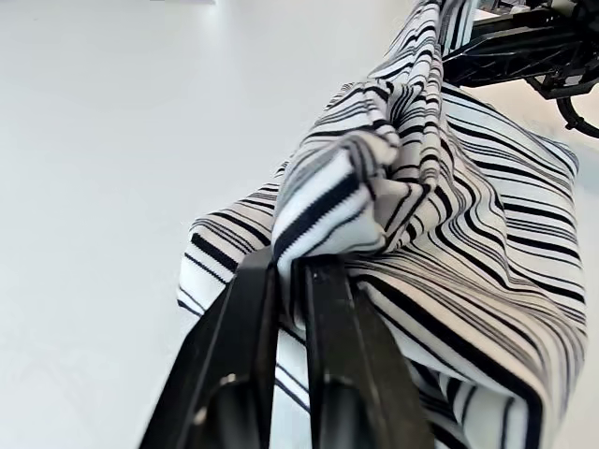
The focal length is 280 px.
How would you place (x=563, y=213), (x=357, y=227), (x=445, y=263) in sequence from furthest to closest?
(x=563, y=213) → (x=445, y=263) → (x=357, y=227)

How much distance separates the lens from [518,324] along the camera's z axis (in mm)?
84

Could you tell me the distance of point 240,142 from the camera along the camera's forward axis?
207mm

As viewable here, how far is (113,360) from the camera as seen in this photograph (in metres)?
0.110

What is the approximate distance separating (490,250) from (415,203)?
0.062m

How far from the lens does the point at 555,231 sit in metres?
0.161

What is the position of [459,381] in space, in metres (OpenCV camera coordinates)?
(0.041, 0.037, 0.074)

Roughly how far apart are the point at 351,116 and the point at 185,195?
0.113m

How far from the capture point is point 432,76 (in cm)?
12.1

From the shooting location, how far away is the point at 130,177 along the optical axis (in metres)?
0.171

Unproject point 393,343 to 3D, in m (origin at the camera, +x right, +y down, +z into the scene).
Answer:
(0.019, 0.021, 0.058)

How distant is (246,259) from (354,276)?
0.030m

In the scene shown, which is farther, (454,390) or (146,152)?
(146,152)

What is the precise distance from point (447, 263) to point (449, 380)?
0.046 metres

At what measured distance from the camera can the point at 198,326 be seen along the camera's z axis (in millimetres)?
62

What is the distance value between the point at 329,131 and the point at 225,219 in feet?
0.181

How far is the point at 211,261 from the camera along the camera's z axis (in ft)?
0.345

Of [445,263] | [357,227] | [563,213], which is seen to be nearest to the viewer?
[357,227]

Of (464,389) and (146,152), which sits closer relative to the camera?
(464,389)

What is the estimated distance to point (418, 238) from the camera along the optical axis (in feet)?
0.350

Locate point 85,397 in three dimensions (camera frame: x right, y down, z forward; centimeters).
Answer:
(-7.8, 5.7, 10.3)

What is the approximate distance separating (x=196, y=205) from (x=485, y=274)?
5.87 inches

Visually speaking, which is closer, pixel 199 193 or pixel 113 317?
pixel 113 317
